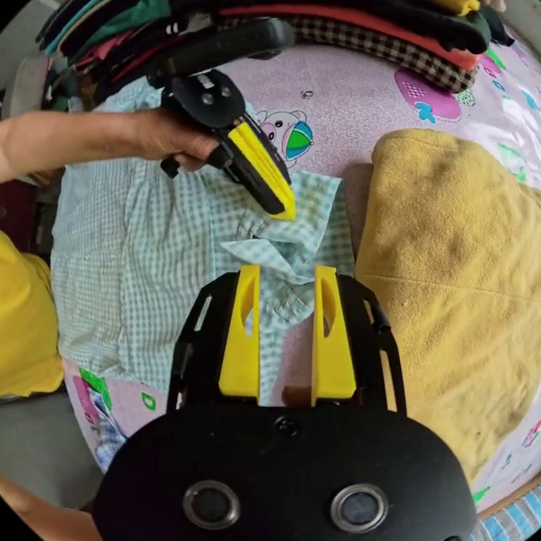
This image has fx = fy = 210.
> Estimate the true distance between the spot at (410,104) and the spot at (326,161).
0.235 meters.
> When you look at this photo, can you tell me which of the two, the spot at (410,104) or the spot at (395,221), is positioned farther away from the camera that took it?
The spot at (410,104).
> I want to know how far the spot at (326,161) is from the camera.
0.312 meters.
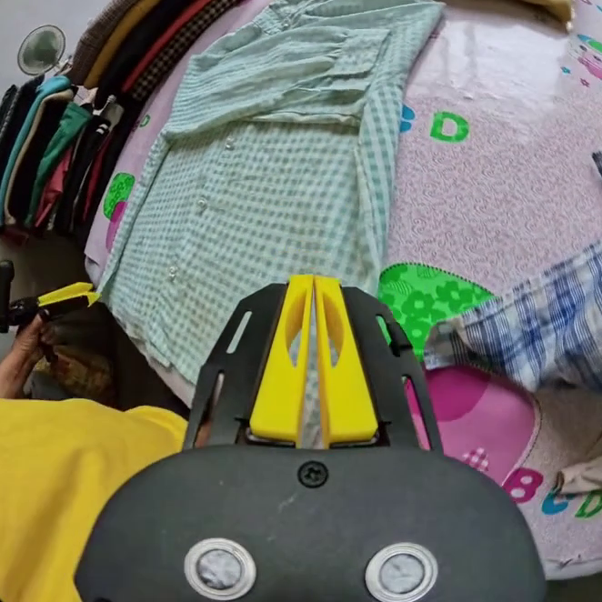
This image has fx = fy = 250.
> Estimate the true distance between the spot at (393,229) and the spot at (348,436).
0.265 meters.
> When you look at this photo, can you tell me which of the two, the spot at (492,221) or the spot at (311,245), is positioned farther away from the camera that took it?
The spot at (311,245).
> I want to know how far the spot at (127,326) is from the camera.
0.512 meters.
